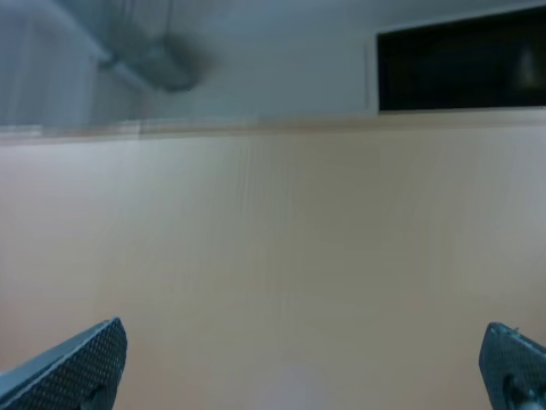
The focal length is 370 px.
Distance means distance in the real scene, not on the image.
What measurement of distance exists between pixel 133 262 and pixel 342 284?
42.4 centimetres

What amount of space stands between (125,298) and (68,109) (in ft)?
6.69

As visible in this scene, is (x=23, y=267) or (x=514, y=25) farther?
(x=514, y=25)

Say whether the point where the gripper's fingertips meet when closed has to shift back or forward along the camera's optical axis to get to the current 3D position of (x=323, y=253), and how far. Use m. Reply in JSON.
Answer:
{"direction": "forward", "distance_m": 0.553}

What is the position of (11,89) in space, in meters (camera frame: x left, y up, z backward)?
(1.382, 0.615, -2.069)

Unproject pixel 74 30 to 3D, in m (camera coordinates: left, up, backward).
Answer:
(1.229, 1.089, -2.389)

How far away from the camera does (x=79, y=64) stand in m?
2.43

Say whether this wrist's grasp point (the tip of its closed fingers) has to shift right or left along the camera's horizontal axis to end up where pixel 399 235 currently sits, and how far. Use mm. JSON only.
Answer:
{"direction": "right", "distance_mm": 208}

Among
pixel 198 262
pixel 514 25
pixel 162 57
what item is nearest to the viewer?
pixel 198 262

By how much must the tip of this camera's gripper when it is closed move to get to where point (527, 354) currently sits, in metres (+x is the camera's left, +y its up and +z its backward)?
(-0.045, 0.003, 0.022)

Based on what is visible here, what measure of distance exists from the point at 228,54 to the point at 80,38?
926 millimetres

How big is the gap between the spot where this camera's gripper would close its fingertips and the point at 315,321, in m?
0.57

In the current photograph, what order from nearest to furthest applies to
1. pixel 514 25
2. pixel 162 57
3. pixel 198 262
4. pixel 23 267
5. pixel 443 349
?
1. pixel 443 349
2. pixel 198 262
3. pixel 23 267
4. pixel 514 25
5. pixel 162 57

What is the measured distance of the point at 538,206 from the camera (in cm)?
55.0

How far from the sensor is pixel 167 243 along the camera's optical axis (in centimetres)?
74.9

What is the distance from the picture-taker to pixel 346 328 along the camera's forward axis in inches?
24.33

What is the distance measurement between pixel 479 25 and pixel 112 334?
8.241ft

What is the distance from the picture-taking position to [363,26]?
2269mm

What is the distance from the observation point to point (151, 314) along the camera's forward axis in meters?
0.74

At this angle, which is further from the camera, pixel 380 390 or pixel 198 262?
pixel 198 262

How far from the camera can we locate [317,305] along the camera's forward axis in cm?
63.9

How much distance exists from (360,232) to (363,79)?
1907mm

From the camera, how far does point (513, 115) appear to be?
577 millimetres

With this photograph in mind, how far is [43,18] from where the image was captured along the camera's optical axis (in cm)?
220.8

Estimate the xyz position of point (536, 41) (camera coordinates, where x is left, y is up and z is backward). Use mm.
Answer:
(-1454, 902, -1900)

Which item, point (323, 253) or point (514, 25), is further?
point (514, 25)

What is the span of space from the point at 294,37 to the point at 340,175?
6.895 ft
